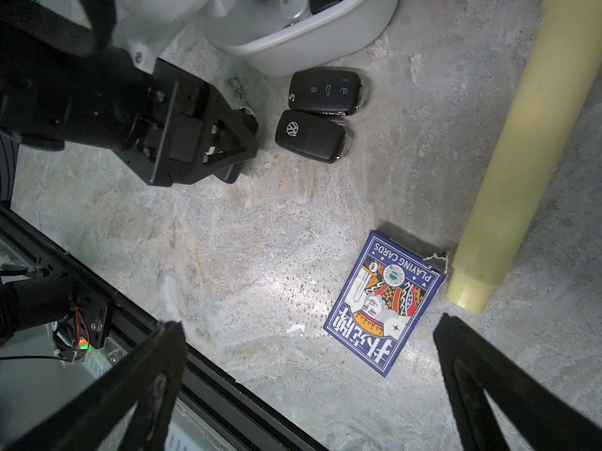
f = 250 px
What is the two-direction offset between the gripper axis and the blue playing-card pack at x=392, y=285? 63 millimeters right, 38 millimeters down
